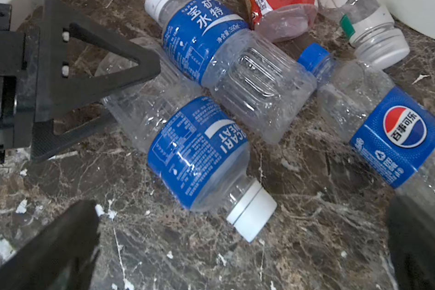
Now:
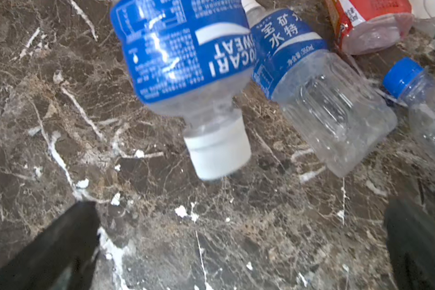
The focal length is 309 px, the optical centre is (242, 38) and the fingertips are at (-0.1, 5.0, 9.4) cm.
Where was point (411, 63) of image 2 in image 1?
[319, 48]
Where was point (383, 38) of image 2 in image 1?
[292, 28]
